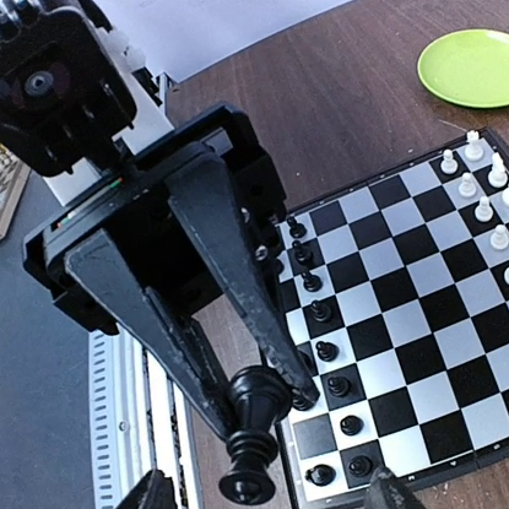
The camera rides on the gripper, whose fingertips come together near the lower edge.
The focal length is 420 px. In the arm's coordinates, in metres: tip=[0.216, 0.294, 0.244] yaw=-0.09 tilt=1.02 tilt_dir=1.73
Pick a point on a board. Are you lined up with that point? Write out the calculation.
Board: at (453, 393)
Going straight down, the gripper lands at: (268, 489)
Error right in the image ≈ 0.060 m
Error up in the image ≈ 0.063 m
Image right, in the arm's axes = (cos(yaw), sin(yaw)) = (cos(-0.09), sin(-0.09)) = (0.996, -0.090)
Image up, in the arm's axes = (-sin(yaw), cos(yaw)) = (0.090, 0.996)
Move = error right × image right + error up × image up = 0.060 × (0.996, -0.090) + 0.063 × (0.090, 0.996) = (0.065, 0.057) m
New position = tip + move = (0.216, 0.294) + (0.065, 0.057) = (0.281, 0.351) m
Distance to move = √(0.065² + 0.057²) = 0.086 m
Lined up (within 0.02 m)? 0.086 ≥ 0.02, so no
